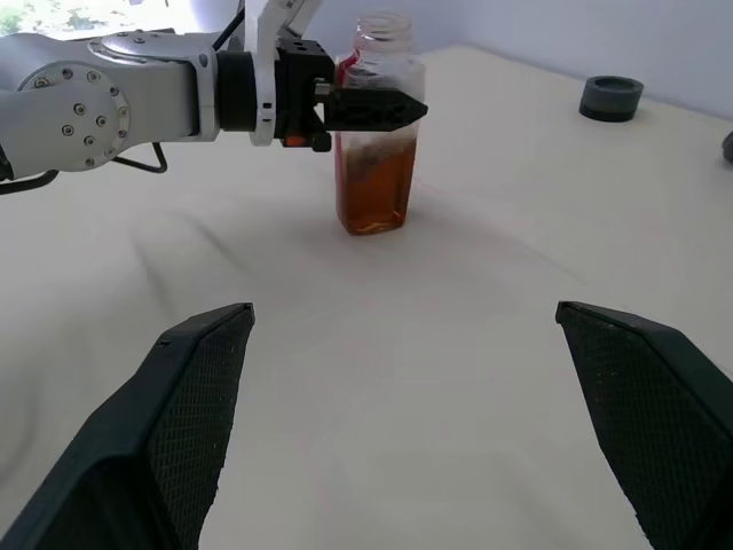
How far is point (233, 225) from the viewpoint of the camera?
0.384 metres

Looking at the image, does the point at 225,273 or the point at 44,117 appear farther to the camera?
the point at 225,273

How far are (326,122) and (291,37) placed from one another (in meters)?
0.058

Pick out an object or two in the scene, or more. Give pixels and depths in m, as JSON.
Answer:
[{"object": "drink", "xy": [375, 189], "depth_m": 0.342}]

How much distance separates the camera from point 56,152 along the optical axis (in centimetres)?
23.6

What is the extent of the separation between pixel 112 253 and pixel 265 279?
13.3 centimetres

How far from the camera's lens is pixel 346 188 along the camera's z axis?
33.7 cm

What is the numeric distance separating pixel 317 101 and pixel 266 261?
0.124m

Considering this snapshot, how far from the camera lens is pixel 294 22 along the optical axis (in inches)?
11.02

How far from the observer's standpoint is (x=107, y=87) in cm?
23.9

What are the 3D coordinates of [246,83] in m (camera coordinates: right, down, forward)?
(-0.071, -0.118, 0.276)

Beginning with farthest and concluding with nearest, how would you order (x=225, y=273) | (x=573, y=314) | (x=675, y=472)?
(x=225, y=273) > (x=573, y=314) > (x=675, y=472)

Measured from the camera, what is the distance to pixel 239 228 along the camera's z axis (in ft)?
1.244

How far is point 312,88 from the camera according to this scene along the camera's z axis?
286 millimetres

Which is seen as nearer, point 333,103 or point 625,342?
point 625,342

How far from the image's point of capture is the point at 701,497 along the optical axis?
0.061 metres

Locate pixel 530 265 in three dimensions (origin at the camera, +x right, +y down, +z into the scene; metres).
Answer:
(0.125, -0.006, 0.332)

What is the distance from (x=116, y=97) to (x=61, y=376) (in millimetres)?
167
